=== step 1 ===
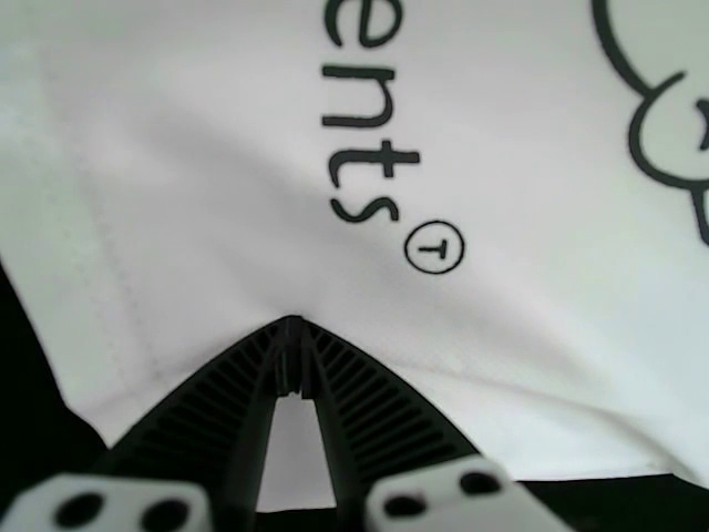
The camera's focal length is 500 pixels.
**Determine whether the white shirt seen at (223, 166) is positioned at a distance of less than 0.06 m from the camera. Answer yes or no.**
no

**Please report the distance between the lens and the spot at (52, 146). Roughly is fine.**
0.11 m

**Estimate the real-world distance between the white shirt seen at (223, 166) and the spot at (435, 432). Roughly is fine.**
0.08 m

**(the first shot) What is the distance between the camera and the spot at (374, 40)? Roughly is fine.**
0.11 m

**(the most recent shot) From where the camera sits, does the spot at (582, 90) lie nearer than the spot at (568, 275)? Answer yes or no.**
yes

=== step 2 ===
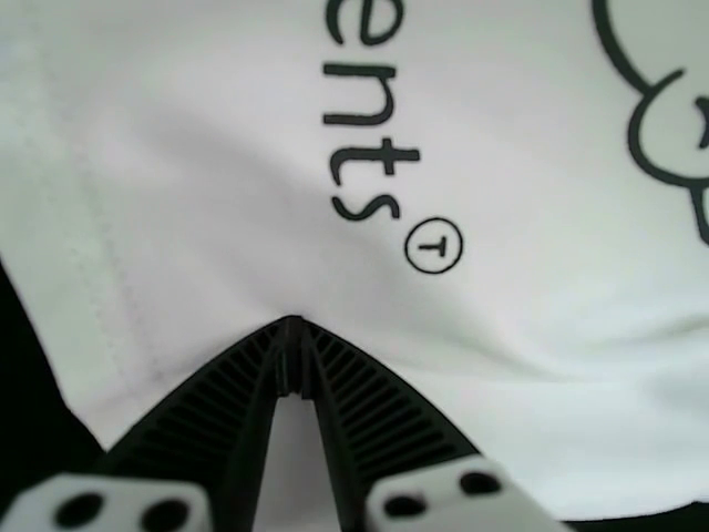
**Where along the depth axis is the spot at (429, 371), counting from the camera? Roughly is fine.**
0.15 m

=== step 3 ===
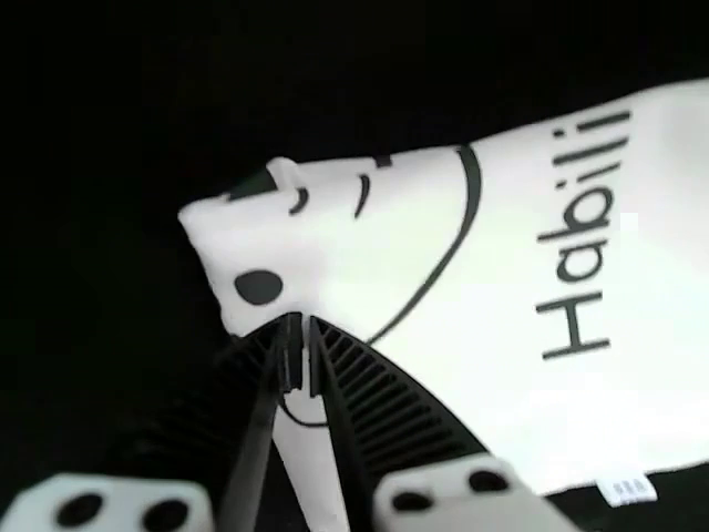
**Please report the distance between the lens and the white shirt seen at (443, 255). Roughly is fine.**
0.13 m

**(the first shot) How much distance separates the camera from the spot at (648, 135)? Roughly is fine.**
0.11 m

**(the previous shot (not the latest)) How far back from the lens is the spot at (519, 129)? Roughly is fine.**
0.12 m

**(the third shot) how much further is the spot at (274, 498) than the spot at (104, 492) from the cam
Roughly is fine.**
0.10 m

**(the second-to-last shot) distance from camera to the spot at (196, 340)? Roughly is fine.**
0.14 m

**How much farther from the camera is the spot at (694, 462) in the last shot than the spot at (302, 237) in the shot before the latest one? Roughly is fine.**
0.03 m

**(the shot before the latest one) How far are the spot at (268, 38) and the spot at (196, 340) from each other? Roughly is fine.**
0.08 m

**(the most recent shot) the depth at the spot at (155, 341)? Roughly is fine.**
0.15 m

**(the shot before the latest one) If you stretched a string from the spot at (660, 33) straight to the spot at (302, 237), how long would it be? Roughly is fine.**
0.10 m

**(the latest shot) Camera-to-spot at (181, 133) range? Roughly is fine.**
0.14 m

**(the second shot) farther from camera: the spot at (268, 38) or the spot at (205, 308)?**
the spot at (205, 308)

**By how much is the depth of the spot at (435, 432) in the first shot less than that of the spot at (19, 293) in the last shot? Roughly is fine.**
0.05 m

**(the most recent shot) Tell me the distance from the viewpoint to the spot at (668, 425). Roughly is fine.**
0.15 m

